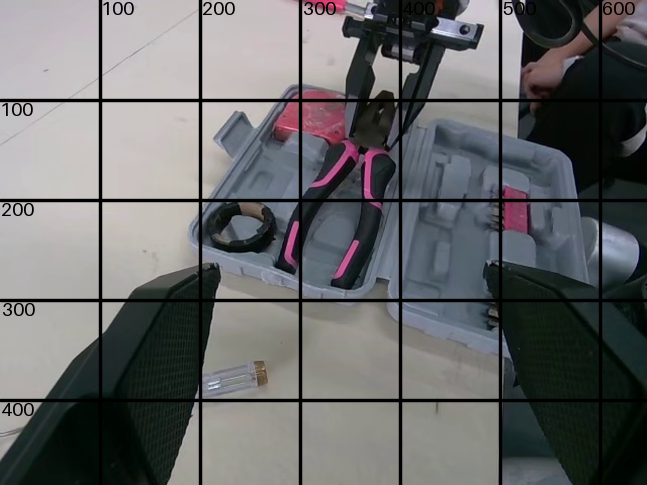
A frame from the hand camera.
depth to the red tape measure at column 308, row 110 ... 33cm
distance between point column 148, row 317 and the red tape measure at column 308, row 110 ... 30cm
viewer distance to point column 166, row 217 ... 28cm
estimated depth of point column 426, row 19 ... 23cm
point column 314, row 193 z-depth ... 26cm
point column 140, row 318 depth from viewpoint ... 7cm
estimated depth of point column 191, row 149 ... 33cm
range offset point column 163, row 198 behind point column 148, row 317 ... 23cm
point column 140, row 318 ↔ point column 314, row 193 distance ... 20cm
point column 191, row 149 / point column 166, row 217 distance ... 8cm
